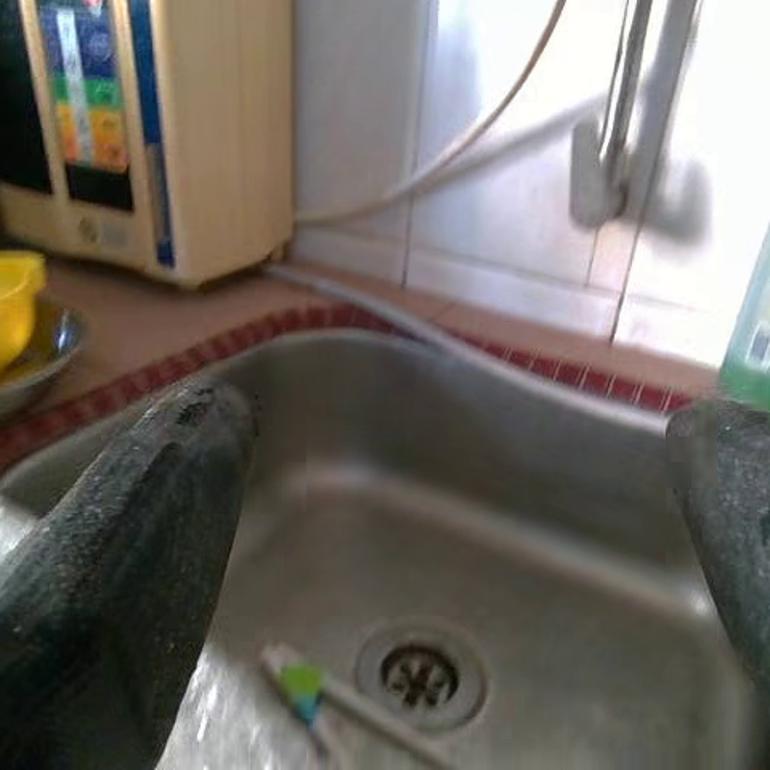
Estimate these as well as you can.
> Need depth of the round drain from the camera. A rough figure will do.
0.43m.
> I'd like to know the width of the round drain. A rough figure will do.
0.09m.
> Estimate, in the real 3D scene, the distance from the round drain at (417, 669) to the sink basin at (464, 541). A rough figure will do.
0.12m.
